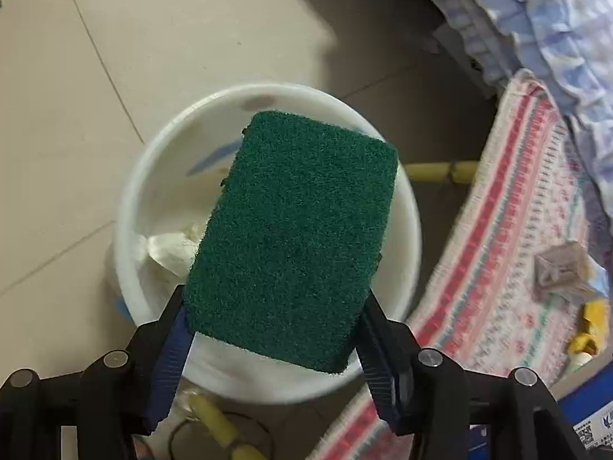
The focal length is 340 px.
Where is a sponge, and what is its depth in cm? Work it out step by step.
Location: (289, 251)
Edges: (212, 214), (376, 263)
Span in pixels = sqrt((376 - 212)**2 + (263 - 214)**2) = 171 px
Real span ~ 5.4 cm
Depth = focal length * real span / span in pixels = 340 * 5.4 / 171 = 10.7 cm
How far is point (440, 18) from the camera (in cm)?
77.3
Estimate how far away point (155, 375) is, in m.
0.07
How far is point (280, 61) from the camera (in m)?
0.57
